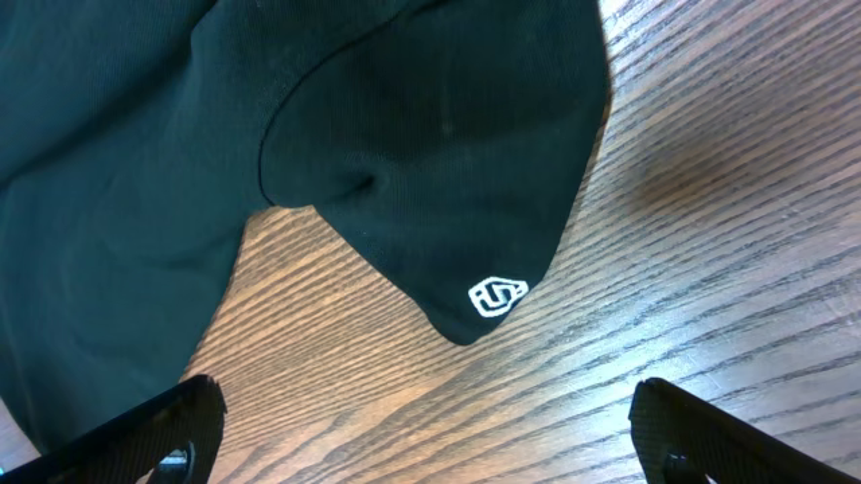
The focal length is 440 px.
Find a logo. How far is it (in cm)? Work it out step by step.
Location: (494, 295)
Opposite edges: (477, 308), (517, 281)
Span in pixels = √((517 - 477)² + (308 - 281)²) = 48 px
Actual span ≈ 1.5 cm
Depth = focal length × actual span / span in pixels = 440 × 1.5 / 48 = 13.8 cm
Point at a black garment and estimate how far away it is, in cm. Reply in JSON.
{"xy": [398, 113], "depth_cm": 13.4}
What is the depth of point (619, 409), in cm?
15.7
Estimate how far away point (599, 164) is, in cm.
13.4
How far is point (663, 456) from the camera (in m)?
0.083
